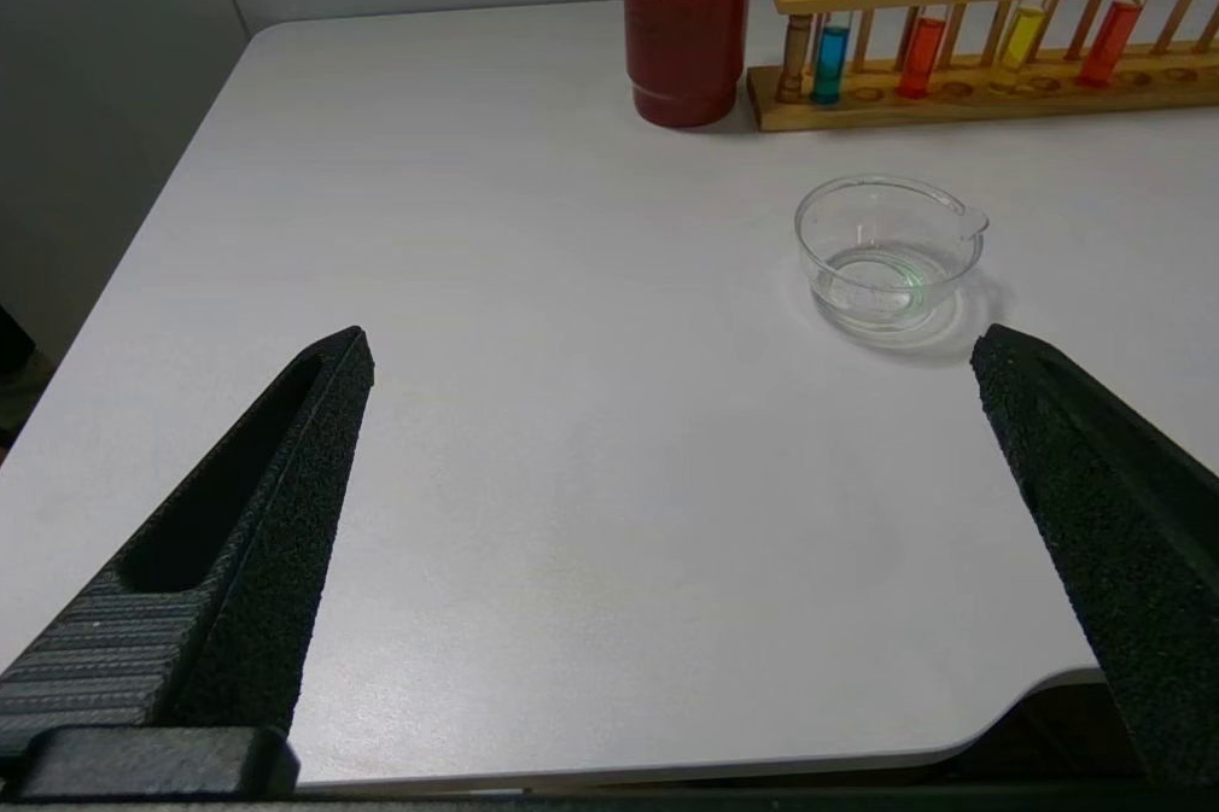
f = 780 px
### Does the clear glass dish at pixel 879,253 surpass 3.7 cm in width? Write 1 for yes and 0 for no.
1

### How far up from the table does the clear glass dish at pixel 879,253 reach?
3.4 cm.

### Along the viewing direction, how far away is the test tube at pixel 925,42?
47.8 cm.

